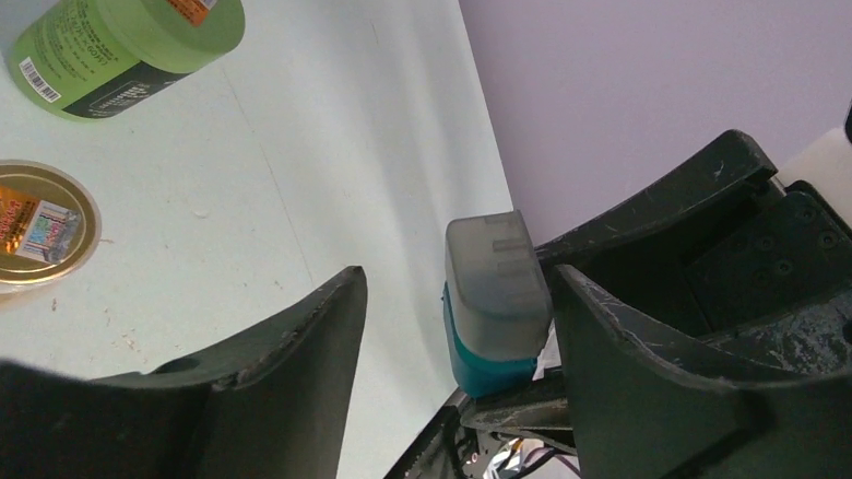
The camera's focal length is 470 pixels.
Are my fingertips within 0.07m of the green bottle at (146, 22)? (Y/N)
N
